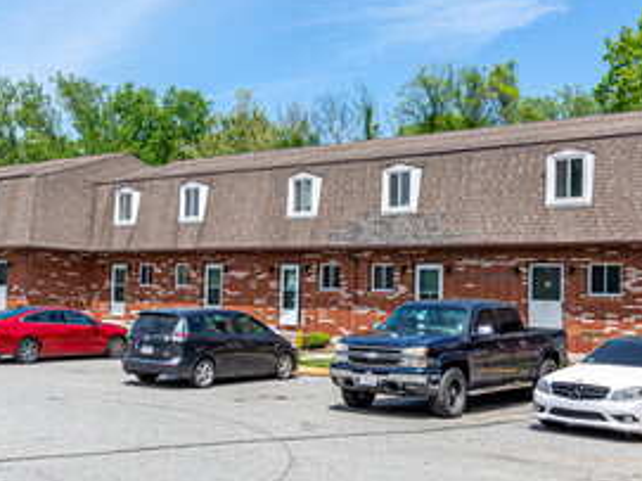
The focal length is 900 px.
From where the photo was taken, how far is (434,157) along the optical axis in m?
27.6

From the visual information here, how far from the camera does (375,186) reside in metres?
28.4

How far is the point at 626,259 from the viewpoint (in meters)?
24.1

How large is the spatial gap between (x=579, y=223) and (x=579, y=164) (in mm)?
1707

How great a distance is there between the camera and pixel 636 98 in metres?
48.5

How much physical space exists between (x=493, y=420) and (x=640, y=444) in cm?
239

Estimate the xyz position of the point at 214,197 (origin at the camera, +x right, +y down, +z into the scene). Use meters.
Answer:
(-3.88, -1.54, 32.46)

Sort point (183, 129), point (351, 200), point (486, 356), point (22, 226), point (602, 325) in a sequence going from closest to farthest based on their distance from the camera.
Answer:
1. point (486, 356)
2. point (602, 325)
3. point (351, 200)
4. point (22, 226)
5. point (183, 129)

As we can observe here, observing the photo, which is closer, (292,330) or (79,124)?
(292,330)

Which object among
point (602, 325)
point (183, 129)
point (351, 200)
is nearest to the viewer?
point (602, 325)

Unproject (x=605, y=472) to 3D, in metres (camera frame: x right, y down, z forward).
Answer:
(3.17, 2.62, 10.54)

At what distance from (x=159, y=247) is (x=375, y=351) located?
1957 centimetres

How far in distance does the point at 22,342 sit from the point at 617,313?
600 inches

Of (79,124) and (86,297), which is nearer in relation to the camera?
(86,297)

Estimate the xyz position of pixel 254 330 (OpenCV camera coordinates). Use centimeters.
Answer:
(-147, 197, 1968)

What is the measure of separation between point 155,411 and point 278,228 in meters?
16.0

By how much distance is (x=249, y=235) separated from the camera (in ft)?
101

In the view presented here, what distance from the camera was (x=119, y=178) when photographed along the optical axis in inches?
1456

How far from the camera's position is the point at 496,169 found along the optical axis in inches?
1031

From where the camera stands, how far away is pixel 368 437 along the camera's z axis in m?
12.5

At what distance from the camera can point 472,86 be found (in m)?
60.2

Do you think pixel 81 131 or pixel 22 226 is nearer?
pixel 22 226

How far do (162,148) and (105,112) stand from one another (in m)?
6.58
